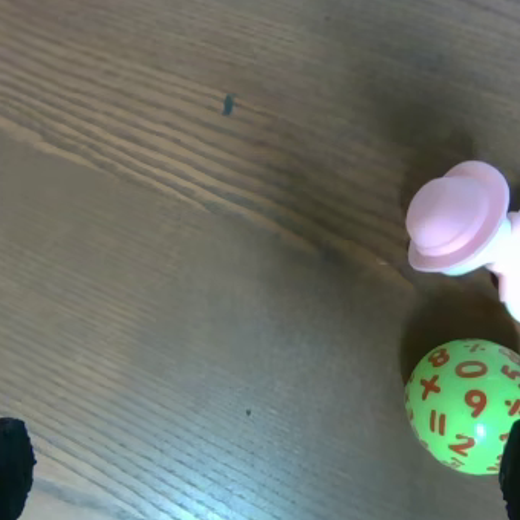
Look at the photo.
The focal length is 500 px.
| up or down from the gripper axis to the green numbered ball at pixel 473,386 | down |
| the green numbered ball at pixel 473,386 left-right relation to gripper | right |
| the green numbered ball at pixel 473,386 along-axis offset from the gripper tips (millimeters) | 109 |
